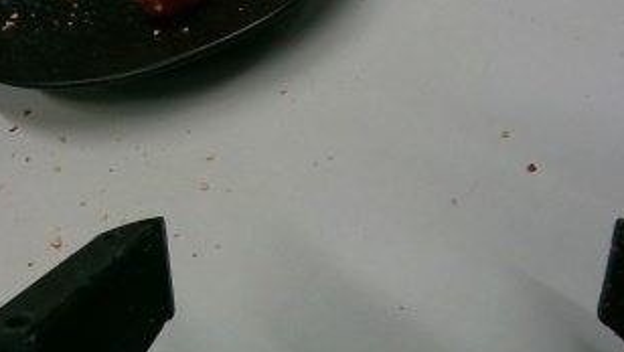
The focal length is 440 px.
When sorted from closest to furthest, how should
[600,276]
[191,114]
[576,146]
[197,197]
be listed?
[600,276]
[576,146]
[197,197]
[191,114]

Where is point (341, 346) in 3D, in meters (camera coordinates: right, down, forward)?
(0.008, 0.044, 0.112)

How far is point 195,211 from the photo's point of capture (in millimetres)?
150

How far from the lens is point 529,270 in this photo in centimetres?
11.2

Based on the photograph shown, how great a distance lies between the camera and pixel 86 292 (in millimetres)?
65

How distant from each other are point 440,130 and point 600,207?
0.054 meters

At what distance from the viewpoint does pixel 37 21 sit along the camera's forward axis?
0.227m

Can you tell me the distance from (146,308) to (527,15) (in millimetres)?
174

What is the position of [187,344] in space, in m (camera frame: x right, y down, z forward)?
(-0.034, 0.047, 0.122)

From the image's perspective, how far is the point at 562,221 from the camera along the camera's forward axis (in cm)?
11.8

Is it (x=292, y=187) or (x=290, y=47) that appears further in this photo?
(x=290, y=47)

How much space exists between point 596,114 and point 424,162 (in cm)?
5.9

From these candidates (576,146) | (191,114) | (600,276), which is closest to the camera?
(600,276)

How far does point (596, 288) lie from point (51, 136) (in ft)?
0.672

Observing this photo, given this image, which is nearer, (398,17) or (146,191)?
(146,191)

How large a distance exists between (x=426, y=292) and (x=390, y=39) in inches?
4.38

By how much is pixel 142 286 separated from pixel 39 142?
143 millimetres

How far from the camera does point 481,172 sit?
0.439 ft

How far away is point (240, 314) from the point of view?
0.405ft

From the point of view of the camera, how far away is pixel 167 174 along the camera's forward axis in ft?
0.535

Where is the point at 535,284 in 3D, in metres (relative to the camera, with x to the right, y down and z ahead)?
(0.058, 0.028, 0.109)

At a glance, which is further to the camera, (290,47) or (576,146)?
(290,47)

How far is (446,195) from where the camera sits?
132 mm
